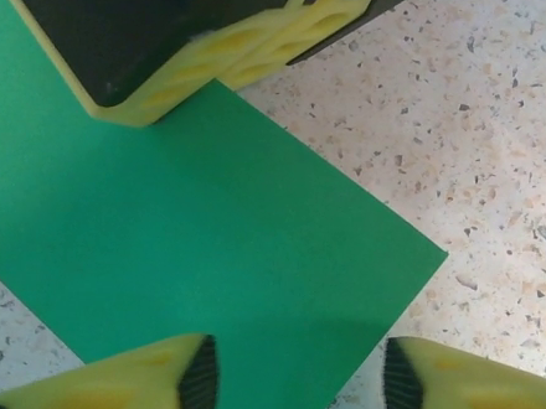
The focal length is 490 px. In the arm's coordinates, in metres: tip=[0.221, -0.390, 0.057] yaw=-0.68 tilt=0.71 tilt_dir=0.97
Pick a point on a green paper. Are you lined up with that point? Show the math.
Green paper: at (201, 222)
Spot straight below the gripper: (306, 349)
Gap right in the image ≈ -0.024 m
Gap up in the image ≈ 0.028 m
Image right, in the arm's axes = (cos(yaw), sin(yaw)) = (cos(-0.68), sin(-0.68)) = (0.778, -0.629)
Image up, in the arm's axes = (-sin(yaw), cos(yaw)) = (0.629, 0.778)
Move = gap right · image right + gap up · image up = -0.024 · (0.778, -0.629) + 0.028 · (0.629, 0.778) = (-0.001, 0.037) m
Target = tip + move = (0.221, -0.390) + (-0.001, 0.037) = (0.220, -0.353) m
Length of the move = √((-0.001)² + 0.037²) = 0.037 m
Lined up (within 0.02 m)? 0.037 ≥ 0.02, so no
